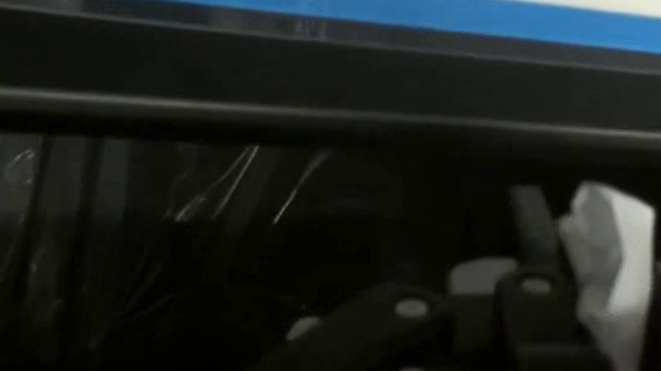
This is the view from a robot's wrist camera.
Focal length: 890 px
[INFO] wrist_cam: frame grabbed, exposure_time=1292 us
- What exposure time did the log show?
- 1292 us
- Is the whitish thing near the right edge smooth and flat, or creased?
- Creased, with uneven folds
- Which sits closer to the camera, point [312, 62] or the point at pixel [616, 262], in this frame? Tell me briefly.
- The point at pixel [616, 262], I think.
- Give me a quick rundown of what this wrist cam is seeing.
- It's a dark, blurry view with a bright blue and whitish band along the top and a long dark bar under it. Lower right there are black mechanical-looking parts with round grey spots, next to a crumpled whitish piece. On the left there are thin bright streaks over a dark area, possibly reflections on something shiny.
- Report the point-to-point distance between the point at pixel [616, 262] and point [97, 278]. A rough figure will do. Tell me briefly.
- About 459mm apart.
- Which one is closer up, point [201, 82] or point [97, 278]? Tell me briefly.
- Pretty sure it's point [201, 82].
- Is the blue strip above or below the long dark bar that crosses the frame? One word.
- Above
